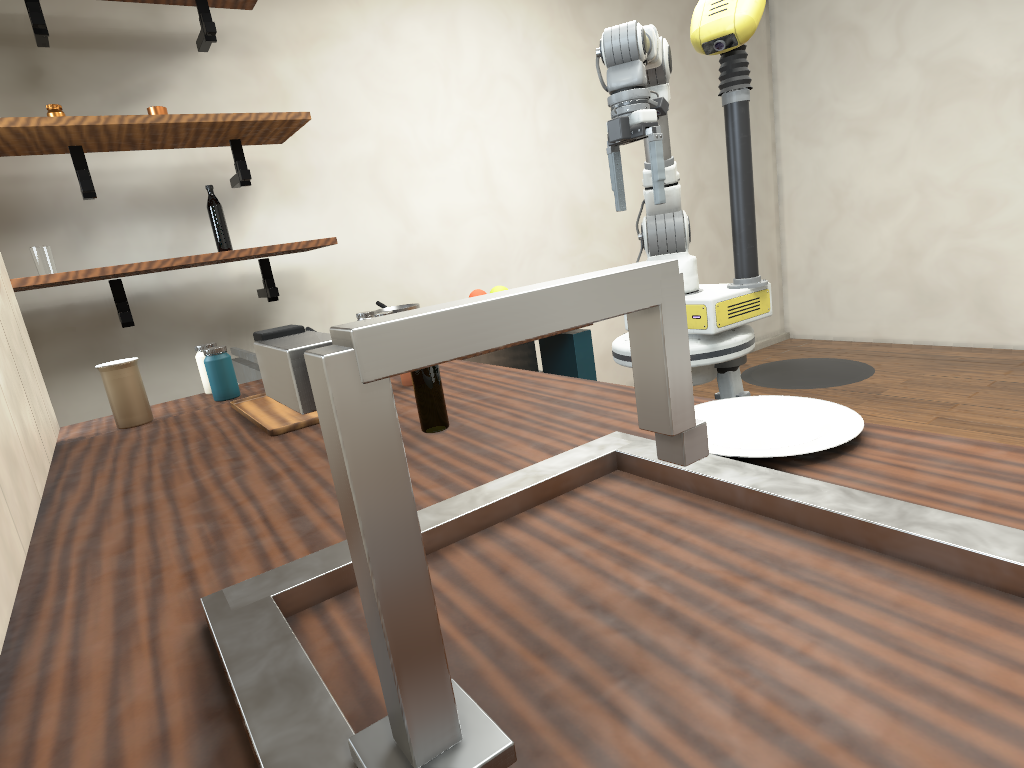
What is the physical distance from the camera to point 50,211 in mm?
2572

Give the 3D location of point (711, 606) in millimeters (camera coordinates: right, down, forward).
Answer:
(178, 198, 547)

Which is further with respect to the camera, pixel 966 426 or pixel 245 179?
pixel 966 426

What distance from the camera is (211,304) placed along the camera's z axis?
2.951m

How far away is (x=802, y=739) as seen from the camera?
399 millimetres

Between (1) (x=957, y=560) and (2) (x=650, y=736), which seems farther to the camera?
(1) (x=957, y=560)

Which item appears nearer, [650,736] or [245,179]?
[650,736]

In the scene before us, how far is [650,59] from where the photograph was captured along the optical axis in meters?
1.164

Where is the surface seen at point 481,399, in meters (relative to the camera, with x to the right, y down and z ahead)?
(-0.069, 0.035, 1.394)

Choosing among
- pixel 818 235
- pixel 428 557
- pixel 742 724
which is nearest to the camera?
pixel 742 724

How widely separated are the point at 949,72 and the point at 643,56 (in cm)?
448.3

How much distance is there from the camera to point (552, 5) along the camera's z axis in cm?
385.0

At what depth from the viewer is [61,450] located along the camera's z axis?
1.535 m

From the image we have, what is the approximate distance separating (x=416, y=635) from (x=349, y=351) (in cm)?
17.0

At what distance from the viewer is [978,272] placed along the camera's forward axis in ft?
14.118

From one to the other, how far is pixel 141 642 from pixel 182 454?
77.6cm

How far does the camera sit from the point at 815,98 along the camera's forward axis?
4.902 metres

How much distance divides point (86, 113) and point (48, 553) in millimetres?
2477

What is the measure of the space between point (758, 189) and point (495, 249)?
272.0cm

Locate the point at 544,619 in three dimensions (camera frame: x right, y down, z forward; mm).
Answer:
(30, 217, 565)

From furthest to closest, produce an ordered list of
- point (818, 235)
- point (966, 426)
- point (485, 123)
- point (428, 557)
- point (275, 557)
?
point (818, 235)
point (485, 123)
point (966, 426)
point (275, 557)
point (428, 557)

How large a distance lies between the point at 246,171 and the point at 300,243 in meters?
0.412

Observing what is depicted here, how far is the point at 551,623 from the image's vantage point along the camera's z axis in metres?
0.558
